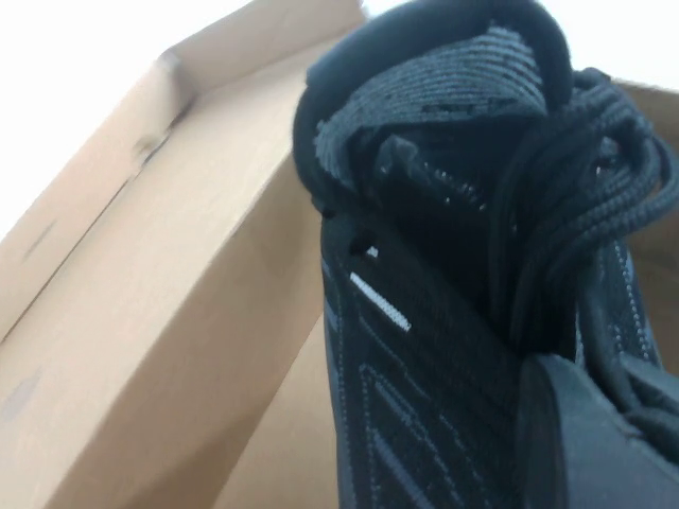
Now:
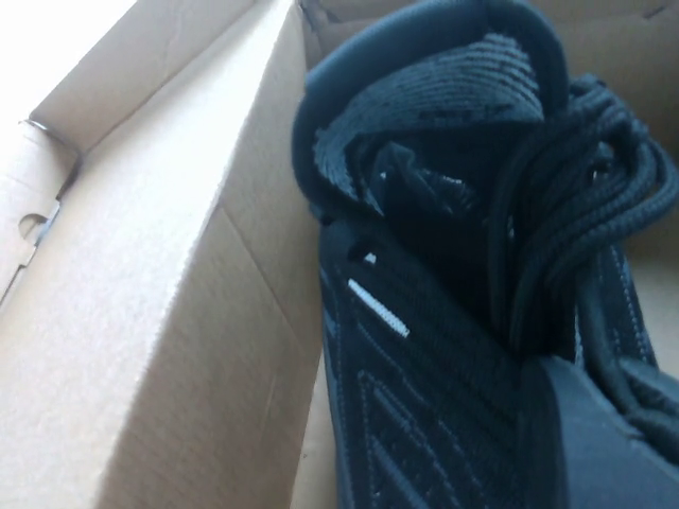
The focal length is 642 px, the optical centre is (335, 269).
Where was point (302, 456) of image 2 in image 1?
[281, 392]
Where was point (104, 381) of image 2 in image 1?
[140, 324]
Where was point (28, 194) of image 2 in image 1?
[146, 121]
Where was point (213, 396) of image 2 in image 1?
[211, 349]
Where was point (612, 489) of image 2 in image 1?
on the gripper
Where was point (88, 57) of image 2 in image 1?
[213, 27]
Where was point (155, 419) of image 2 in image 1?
[161, 361]
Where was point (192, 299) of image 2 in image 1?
[209, 286]
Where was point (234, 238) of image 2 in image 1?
[256, 243]
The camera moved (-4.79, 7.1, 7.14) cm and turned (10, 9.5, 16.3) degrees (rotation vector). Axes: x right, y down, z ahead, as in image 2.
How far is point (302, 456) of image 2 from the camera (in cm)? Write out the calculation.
Match in image 1: (281, 392)
Lens distortion: small
With the camera's turn undone = (281, 392) rotated by (-10, -9.5, -16.3) degrees = (224, 544)
Disparity in y = 544 - 456 = 88 px
Pixels from centre = 544 - 269 = 275 px
Depth = (focal length * move down - pixels from centre * move ahead) / disparity = (642 * 7.1 - 275 * 7.14) / 88 = (4558.2 - 1963.5) / 88 = 2594.7 / 88 = 29.5 cm
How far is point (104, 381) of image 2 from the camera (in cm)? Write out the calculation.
Match in image 1: (140, 324)
Lens distortion: small
With the camera's turn undone = (140, 324) rotated by (-10, -9.5, -16.3) degrees = (50, 522)
Disparity in y = 522 - 381 = 141 px
Pixels from centre = 522 - 269 = 253 px
Depth = (focal length * move down - pixels from centre * move ahead) / disparity = (642 * 7.1 - 253 * 7.14) / 141 = (4558.2 - 1806.42) / 141 = 2751.78 / 141 = 19.5 cm
